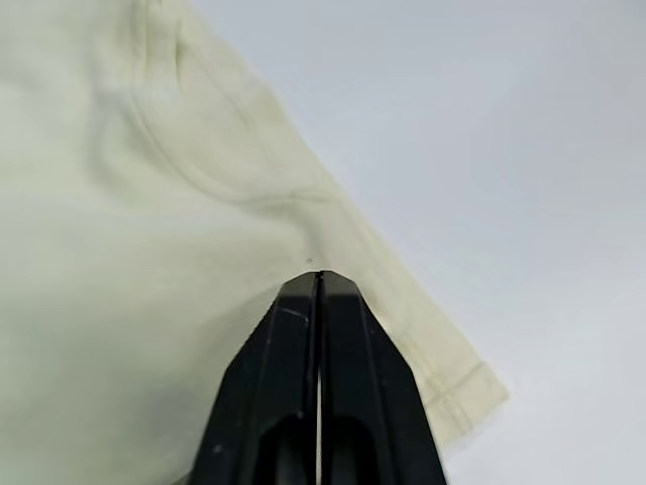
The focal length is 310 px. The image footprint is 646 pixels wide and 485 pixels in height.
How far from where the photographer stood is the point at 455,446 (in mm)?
94

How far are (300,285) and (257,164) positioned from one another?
72mm

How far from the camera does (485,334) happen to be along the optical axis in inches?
4.23

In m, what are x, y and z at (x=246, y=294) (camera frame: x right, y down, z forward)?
(-0.025, 0.012, 0.100)

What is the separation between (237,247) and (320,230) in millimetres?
30

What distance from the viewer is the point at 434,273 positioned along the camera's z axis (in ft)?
0.379

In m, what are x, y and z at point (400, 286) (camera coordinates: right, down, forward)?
(0.028, 0.010, 0.111)

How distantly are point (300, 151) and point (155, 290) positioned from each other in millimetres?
82

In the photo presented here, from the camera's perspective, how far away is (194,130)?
0.137 meters

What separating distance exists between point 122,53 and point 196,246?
0.127 metres

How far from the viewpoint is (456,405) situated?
0.097 m

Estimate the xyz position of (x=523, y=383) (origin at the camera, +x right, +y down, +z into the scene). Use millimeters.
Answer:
(67, 41, 102)

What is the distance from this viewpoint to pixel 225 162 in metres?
0.129

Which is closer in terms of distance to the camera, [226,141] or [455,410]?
[455,410]

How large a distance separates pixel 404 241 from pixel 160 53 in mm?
157

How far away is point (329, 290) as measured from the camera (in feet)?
0.250

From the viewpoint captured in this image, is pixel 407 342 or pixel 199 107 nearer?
pixel 407 342

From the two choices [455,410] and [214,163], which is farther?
[214,163]

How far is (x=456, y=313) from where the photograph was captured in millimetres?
110

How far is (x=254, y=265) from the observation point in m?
0.105

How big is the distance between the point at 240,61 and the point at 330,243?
0.120m
